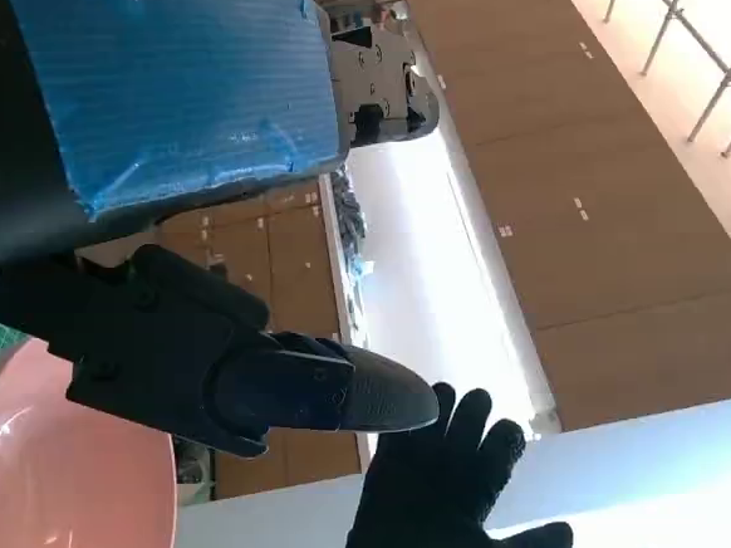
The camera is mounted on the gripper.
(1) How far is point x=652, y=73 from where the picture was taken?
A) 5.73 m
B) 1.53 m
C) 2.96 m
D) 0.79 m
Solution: C
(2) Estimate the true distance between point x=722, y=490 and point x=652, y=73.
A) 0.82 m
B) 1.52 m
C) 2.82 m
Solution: C
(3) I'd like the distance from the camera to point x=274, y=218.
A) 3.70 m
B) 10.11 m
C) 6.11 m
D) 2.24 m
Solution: D
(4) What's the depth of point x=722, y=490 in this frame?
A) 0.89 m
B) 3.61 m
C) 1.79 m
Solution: A
